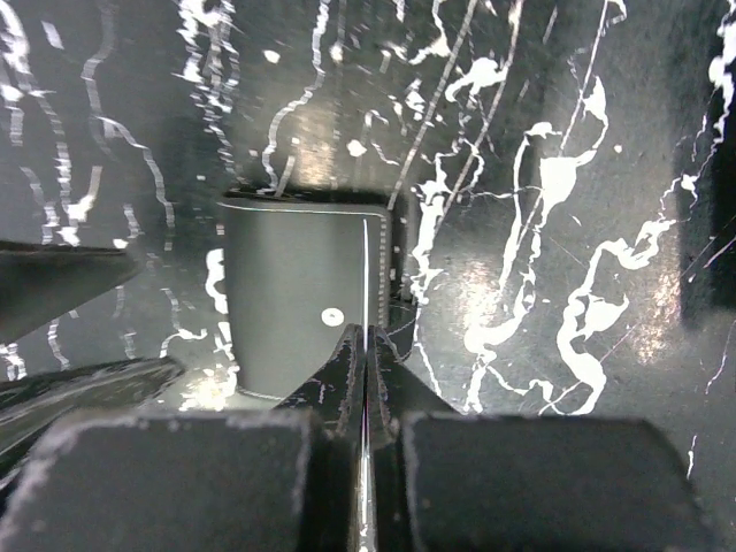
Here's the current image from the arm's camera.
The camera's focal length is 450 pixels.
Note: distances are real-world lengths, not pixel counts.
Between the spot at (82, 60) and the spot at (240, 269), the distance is 0.114 m.
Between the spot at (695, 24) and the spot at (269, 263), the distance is 0.179 m.
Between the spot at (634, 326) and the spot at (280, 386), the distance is 0.165 m.
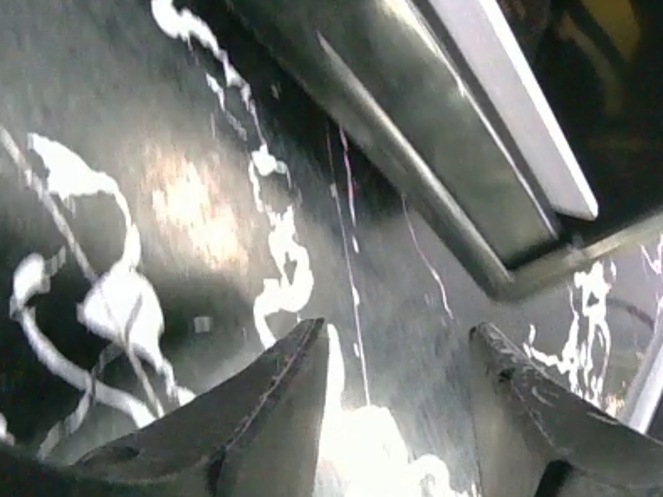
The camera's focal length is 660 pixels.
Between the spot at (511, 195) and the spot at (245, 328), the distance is 0.071 m.
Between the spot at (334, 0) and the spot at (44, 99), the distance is 0.053 m.
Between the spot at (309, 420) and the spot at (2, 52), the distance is 0.081 m.
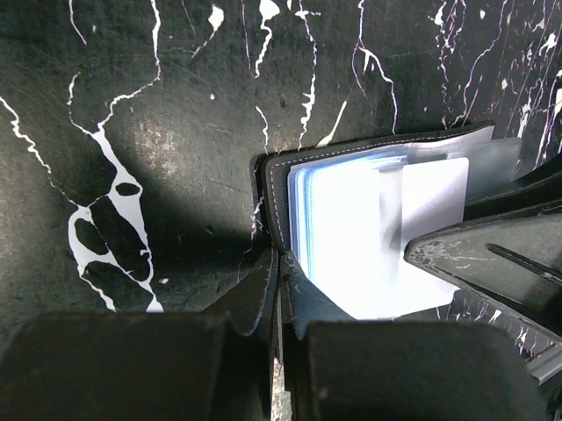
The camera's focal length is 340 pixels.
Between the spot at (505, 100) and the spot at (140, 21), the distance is 0.218 m.
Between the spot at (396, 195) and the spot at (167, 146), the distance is 0.103 m.
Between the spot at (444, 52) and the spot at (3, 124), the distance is 0.192 m.
